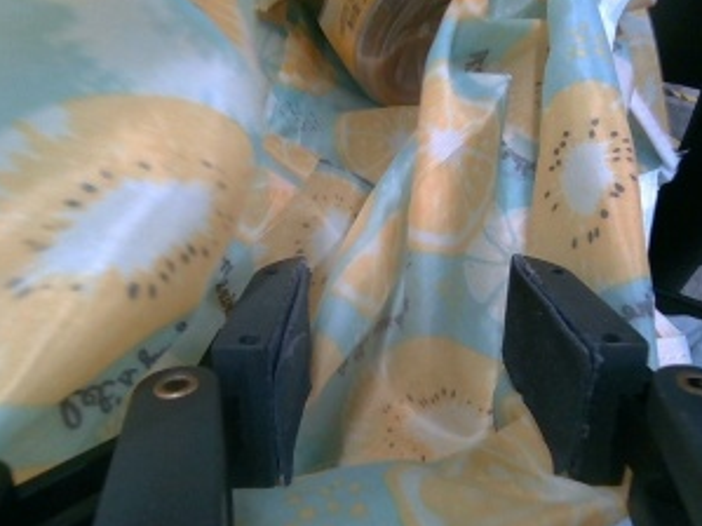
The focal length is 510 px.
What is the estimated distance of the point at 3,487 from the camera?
0.054 metres

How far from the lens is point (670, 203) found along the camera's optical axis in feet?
1.273

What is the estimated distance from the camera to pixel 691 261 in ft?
1.384

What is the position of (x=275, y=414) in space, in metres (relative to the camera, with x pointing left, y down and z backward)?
(0.011, 0.022, -0.073)

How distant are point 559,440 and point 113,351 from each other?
6.7cm

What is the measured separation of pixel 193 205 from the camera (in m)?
0.077

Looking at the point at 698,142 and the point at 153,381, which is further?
the point at 698,142

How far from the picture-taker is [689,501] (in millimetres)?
53

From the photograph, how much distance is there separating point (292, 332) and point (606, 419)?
4.9 cm

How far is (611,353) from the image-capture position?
6.9 cm

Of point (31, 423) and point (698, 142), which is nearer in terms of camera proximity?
point (31, 423)

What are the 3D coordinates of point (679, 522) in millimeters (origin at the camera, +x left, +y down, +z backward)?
(-40, 31, -60)

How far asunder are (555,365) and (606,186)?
5.8 centimetres

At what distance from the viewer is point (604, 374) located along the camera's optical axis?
2.71 inches

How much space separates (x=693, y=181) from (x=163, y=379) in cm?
41.6

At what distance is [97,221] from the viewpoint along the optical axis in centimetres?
6.7

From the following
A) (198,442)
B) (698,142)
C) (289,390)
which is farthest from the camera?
(698,142)

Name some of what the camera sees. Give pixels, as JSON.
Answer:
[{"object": "cloth", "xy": [414, 275]}]
